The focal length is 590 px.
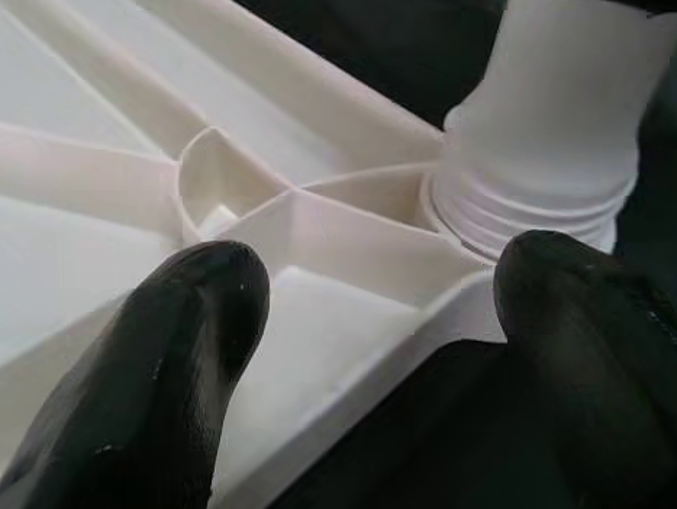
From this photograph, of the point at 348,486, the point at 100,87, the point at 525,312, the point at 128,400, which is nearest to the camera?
the point at 128,400

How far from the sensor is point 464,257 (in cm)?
14.8

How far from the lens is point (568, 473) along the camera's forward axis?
78mm

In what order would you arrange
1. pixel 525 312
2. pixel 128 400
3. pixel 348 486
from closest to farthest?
1. pixel 128 400
2. pixel 525 312
3. pixel 348 486

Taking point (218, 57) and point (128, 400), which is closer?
point (128, 400)

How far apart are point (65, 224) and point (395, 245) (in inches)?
3.84

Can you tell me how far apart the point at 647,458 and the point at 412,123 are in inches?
5.31

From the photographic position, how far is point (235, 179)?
17.7cm

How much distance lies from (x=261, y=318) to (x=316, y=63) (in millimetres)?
135

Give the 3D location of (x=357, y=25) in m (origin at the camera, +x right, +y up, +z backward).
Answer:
(0.009, 0.114, -0.287)

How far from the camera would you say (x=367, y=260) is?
15.5cm

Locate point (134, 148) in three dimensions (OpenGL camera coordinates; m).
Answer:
(-0.069, 0.036, -0.197)

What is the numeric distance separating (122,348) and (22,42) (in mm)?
220

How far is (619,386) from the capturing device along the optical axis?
6.7 cm

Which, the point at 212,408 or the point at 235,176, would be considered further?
the point at 235,176

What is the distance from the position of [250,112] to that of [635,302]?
16.9 cm

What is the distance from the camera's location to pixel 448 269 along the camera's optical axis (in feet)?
0.49

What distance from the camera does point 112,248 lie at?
0.548ft

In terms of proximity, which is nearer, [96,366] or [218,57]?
[96,366]

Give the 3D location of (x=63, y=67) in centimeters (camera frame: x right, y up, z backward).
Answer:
(-10.8, 7.3, -22.5)

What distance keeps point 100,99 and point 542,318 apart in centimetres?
18.6

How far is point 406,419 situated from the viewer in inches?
5.74

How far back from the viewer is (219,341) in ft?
0.26
